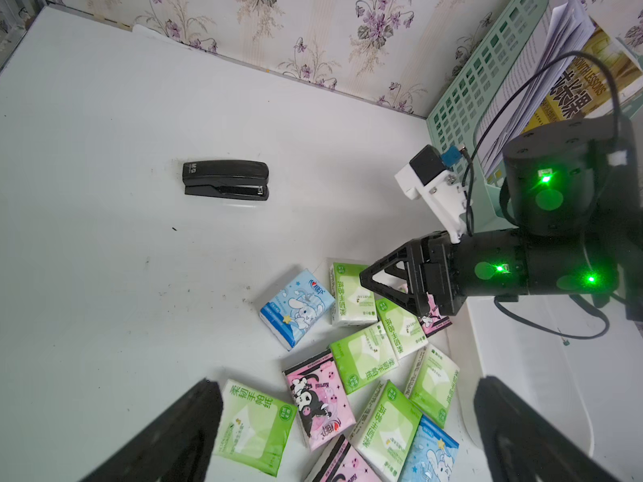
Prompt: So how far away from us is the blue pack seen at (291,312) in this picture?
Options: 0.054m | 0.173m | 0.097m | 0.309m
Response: 0.309m

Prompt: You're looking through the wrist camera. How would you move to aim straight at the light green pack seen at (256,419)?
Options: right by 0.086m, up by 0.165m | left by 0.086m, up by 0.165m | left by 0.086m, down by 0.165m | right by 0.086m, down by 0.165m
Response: left by 0.086m, down by 0.165m

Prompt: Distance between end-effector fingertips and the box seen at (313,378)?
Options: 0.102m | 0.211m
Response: 0.211m

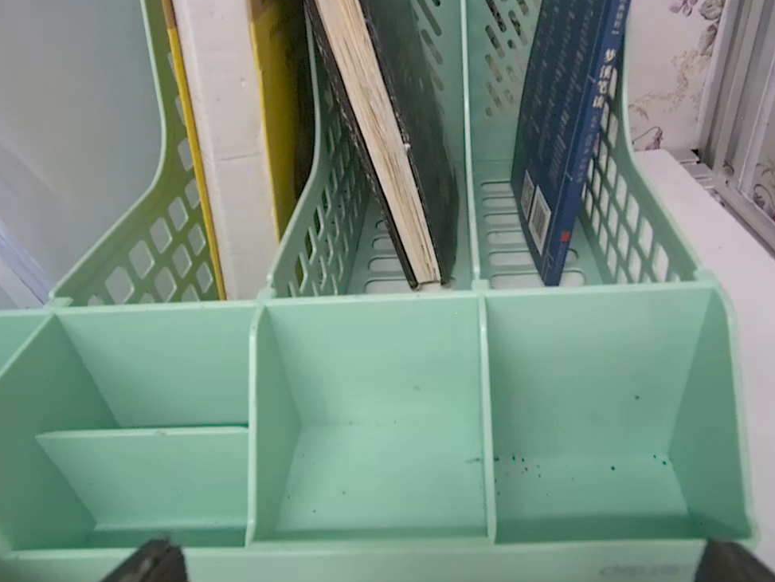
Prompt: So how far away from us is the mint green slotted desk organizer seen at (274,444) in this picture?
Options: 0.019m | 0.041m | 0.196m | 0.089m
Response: 0.196m

